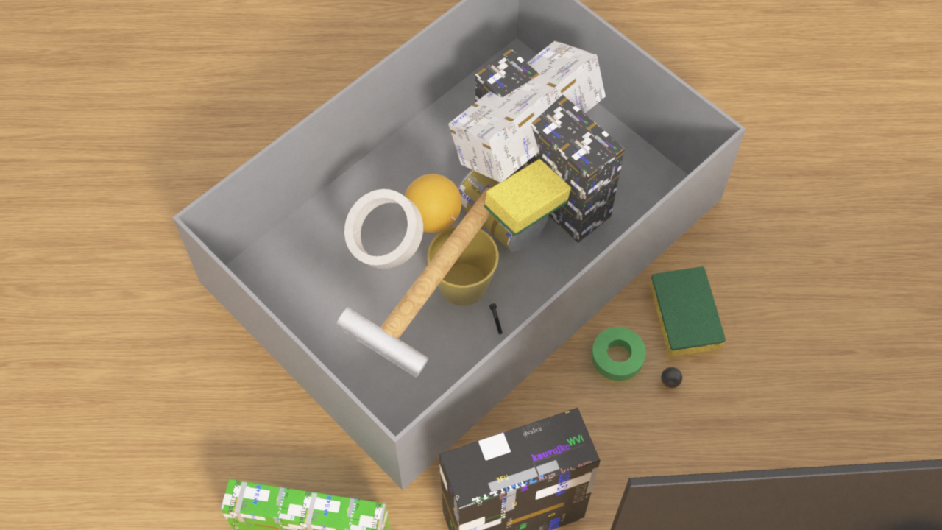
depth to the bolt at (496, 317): 5.2ft
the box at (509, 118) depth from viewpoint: 5.0ft
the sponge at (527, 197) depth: 5.0ft
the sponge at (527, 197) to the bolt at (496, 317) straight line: 0.6ft
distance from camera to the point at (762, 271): 5.3ft
